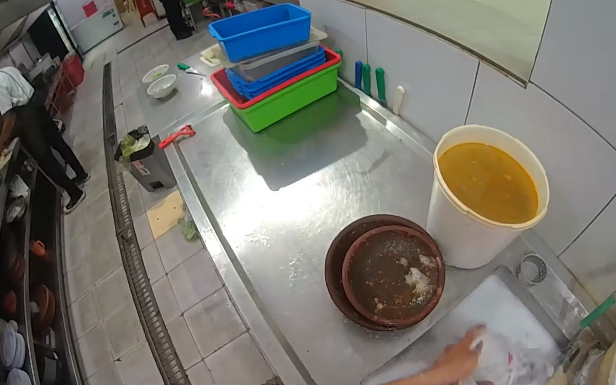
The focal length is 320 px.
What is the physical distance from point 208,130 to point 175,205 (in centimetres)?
116.0

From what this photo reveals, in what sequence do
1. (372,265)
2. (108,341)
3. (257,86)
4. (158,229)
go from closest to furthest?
(372,265)
(257,86)
(108,341)
(158,229)

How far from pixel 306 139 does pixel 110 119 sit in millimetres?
3219

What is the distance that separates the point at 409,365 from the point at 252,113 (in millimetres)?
860

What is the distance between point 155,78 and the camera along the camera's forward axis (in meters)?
1.382

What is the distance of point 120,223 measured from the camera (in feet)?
6.982

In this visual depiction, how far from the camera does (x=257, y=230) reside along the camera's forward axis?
81.6 centimetres

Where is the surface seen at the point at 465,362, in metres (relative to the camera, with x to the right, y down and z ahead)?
(0.267, 0.281, 0.425)

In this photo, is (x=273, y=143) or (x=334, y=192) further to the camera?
(x=273, y=143)

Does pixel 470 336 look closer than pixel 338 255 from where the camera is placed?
Yes

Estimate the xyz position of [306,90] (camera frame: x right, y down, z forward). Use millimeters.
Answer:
(-9, -345, 1019)

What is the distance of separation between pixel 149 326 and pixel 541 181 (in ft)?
6.515

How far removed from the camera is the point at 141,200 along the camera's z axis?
2211mm

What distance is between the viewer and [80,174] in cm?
253.2

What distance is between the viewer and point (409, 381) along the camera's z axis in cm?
40.4

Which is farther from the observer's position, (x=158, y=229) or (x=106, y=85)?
(x=106, y=85)

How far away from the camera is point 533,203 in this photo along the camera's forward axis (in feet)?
1.623

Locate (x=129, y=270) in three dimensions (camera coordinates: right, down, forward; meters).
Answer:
(-1.230, 0.485, 1.847)

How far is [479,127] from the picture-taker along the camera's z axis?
22.46 inches

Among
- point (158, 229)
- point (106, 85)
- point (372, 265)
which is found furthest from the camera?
point (106, 85)

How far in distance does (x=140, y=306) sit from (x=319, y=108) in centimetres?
158.4

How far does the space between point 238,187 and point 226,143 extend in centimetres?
21.3

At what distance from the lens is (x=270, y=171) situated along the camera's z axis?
36.88 inches
